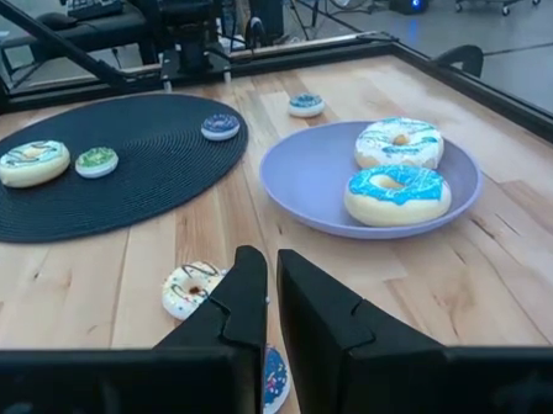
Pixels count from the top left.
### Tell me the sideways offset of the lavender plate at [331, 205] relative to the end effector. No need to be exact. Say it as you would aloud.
Right: eight centimetres.

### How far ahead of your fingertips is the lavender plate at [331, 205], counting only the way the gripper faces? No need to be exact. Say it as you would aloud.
Twenty-five centimetres.

